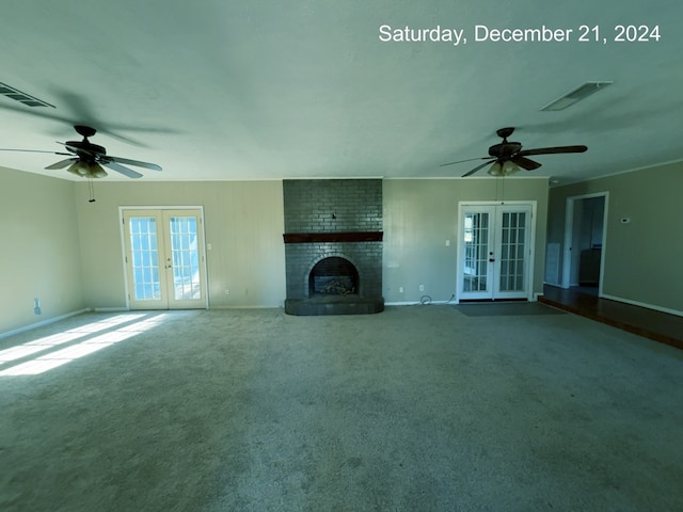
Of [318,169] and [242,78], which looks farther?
[318,169]

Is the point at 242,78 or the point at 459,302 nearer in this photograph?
the point at 242,78

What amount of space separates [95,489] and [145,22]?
8.72ft

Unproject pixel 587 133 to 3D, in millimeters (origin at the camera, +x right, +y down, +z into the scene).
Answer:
(2870, -1426, 3102)

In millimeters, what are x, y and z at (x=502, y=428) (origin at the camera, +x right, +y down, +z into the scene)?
(1242, 1332, 2055)

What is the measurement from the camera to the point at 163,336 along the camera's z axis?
401 cm

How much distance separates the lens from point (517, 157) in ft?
9.48

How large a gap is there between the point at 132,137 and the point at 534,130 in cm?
449

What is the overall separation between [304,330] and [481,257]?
13.2 ft

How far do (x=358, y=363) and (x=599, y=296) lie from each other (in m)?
5.86

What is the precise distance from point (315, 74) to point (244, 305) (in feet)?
15.5

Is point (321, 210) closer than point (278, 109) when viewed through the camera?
No

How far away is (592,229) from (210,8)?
9.07m

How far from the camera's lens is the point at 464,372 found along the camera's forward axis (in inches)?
113

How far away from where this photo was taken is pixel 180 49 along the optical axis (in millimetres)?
1592

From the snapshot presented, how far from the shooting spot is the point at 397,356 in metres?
3.28

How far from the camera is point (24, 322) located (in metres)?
4.28

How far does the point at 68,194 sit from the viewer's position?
5070 millimetres

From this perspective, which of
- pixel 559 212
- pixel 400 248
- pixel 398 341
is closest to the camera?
pixel 398 341

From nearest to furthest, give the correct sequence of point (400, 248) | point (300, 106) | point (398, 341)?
point (300, 106), point (398, 341), point (400, 248)

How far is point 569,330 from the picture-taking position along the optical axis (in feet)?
13.3

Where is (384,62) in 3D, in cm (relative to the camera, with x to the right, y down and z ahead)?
(28, -127, 175)

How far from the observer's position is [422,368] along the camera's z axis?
299cm
